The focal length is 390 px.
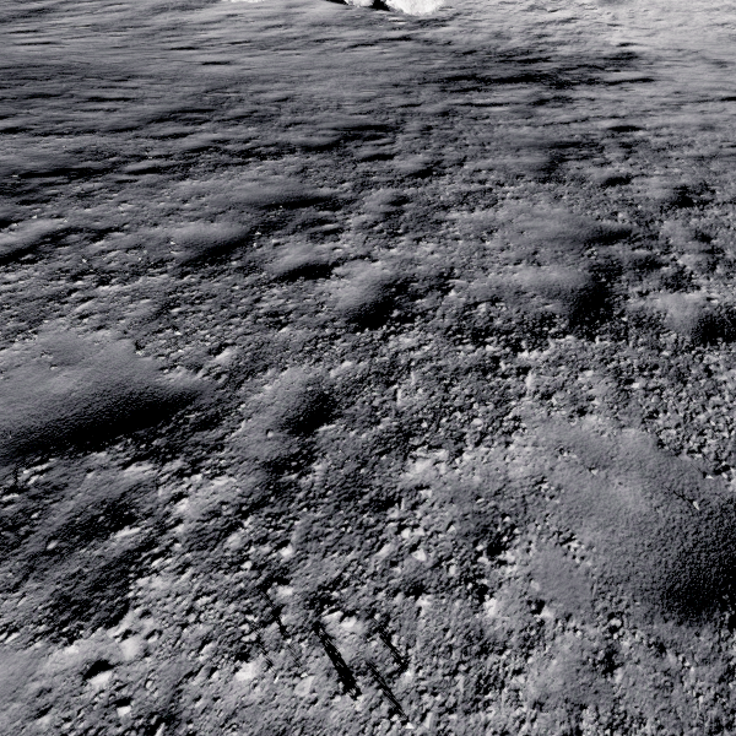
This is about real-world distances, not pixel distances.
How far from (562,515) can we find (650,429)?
112 centimetres

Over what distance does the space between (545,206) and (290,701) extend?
6387 millimetres

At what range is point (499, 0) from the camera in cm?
2245

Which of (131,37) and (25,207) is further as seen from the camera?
(131,37)

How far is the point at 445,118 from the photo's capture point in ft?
30.6

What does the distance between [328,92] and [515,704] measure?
1284cm

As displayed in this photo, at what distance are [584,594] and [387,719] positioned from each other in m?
1.19

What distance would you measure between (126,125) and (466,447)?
379 inches

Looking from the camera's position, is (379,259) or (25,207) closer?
(379,259)

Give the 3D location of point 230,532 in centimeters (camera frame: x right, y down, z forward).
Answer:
(-79, 95, 226)

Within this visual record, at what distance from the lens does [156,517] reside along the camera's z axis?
7.60ft

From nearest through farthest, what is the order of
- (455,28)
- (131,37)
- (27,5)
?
(131,37), (455,28), (27,5)

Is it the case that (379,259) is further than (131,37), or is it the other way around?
(131,37)

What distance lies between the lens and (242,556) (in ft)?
7.12

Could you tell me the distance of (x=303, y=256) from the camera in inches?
179

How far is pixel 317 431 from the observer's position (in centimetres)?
278

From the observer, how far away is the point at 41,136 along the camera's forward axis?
7492mm

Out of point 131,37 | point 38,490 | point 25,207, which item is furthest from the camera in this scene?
point 131,37

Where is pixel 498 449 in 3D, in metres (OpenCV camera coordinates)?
(0.91, 0.57, 2.72)

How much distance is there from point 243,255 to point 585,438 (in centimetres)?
388

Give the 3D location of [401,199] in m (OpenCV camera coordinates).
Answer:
(0.50, -2.52, 5.87)

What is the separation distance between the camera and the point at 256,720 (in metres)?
1.70

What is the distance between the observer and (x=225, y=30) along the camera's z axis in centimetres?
1670
